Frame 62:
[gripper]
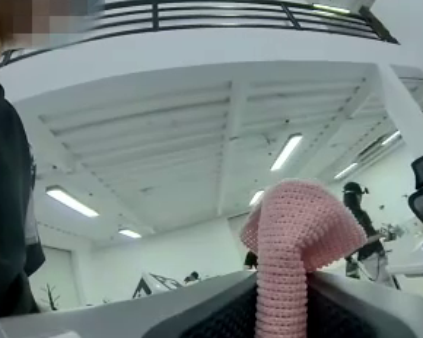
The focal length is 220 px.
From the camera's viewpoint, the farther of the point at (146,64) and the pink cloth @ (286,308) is the point at (146,64).
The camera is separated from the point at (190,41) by 5.6 feet.
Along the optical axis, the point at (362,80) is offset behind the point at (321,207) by 7.8 feet.
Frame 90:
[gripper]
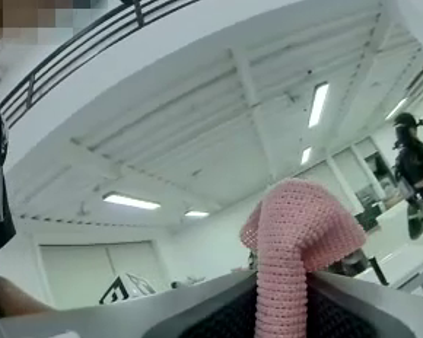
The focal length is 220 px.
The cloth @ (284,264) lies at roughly 0.3 feet from the camera.
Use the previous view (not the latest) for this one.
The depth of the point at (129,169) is 10.2 feet.
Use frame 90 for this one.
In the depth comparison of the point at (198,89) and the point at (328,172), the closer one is the point at (198,89).
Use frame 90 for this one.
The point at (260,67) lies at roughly 7.4 feet from the camera.
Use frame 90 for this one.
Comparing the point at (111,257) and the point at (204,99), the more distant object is the point at (111,257).
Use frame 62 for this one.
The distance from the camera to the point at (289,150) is 10.9 feet.
